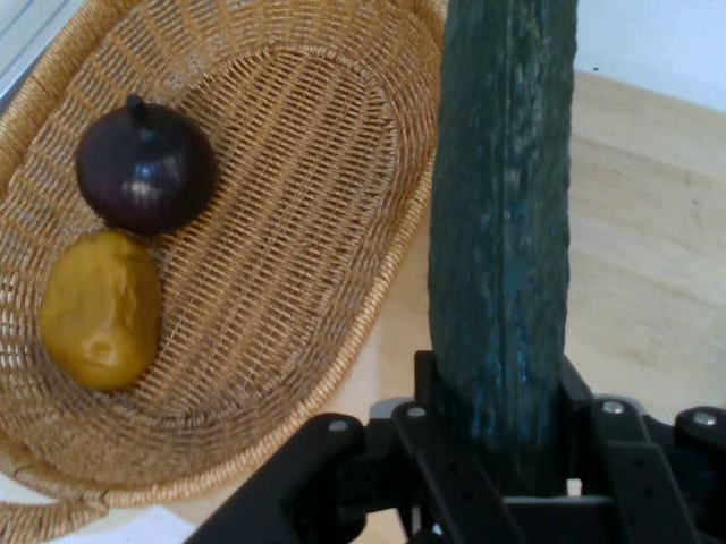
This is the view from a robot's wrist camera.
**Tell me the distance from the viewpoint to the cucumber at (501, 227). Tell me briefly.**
Depth: 14.6 centimeters.

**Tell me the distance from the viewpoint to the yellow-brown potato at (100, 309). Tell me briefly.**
Depth: 38.4 centimeters.

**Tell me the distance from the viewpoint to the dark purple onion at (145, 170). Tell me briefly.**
Depth: 39.4 centimeters.

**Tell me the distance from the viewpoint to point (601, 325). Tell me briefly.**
Depth: 39.0 centimeters.

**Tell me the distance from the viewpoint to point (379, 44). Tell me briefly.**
Depth: 45.9 centimeters.

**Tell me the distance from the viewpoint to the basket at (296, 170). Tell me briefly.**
Depth: 45.2 centimeters.

